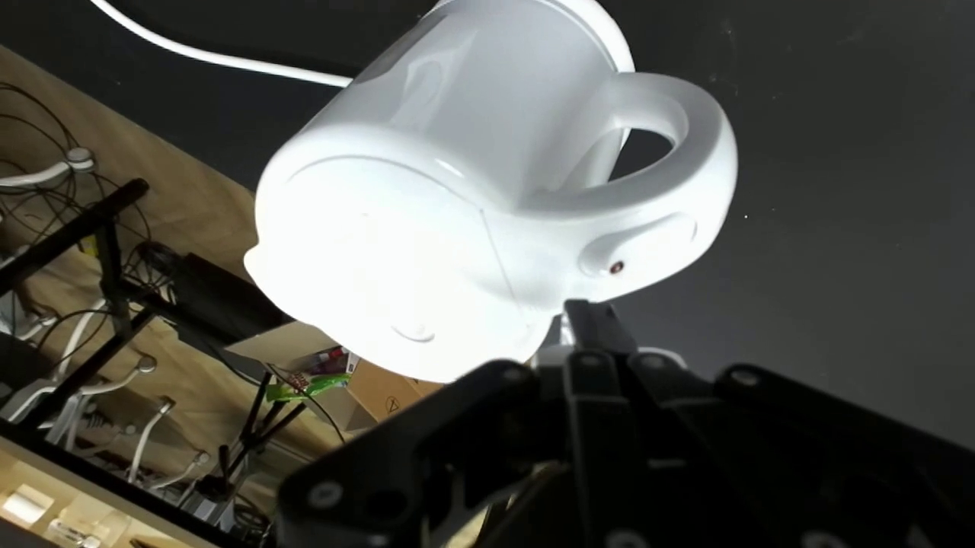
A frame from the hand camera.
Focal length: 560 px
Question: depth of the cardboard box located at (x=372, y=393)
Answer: Estimated at 49.5 inches.

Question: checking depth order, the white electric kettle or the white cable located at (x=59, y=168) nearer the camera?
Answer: The white electric kettle is closest.

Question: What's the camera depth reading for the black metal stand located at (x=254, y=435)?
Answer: Estimated at 72.9 inches.

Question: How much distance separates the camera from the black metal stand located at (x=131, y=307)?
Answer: Looks like 78.8 inches.

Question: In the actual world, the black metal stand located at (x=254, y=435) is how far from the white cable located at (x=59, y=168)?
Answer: Roughly 40.0 inches in a straight line.

